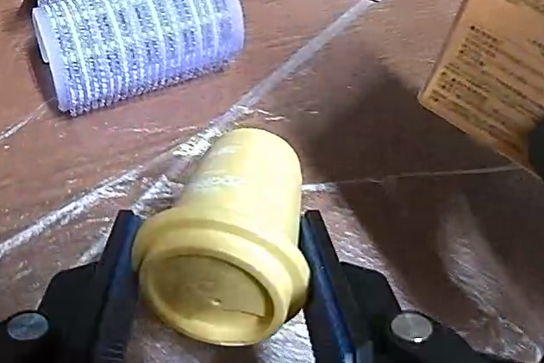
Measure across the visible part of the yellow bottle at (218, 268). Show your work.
Real size ≈ 4.4 cm
Endpoints: (167, 325), (302, 176)
Apparent size = √((302 - 167)² + (325 - 176)²) = 201 px
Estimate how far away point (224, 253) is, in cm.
9.2
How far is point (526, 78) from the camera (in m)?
0.109
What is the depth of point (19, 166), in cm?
17.4
